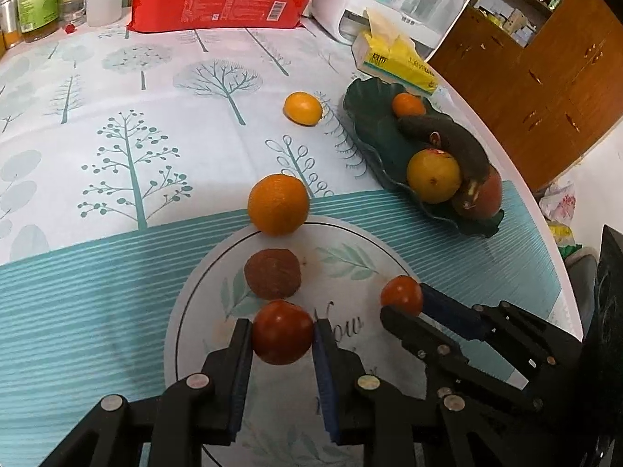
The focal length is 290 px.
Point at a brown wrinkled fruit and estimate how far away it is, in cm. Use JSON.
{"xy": [273, 274], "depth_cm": 15.2}
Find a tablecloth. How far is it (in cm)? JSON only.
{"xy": [48, 174], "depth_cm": 16.1}
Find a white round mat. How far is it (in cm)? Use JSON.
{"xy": [196, 313], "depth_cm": 15.8}
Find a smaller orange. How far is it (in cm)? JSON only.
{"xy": [303, 109], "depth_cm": 23.6}
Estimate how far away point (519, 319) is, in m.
0.132
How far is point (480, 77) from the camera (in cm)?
124.5
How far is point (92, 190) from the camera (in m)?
0.168
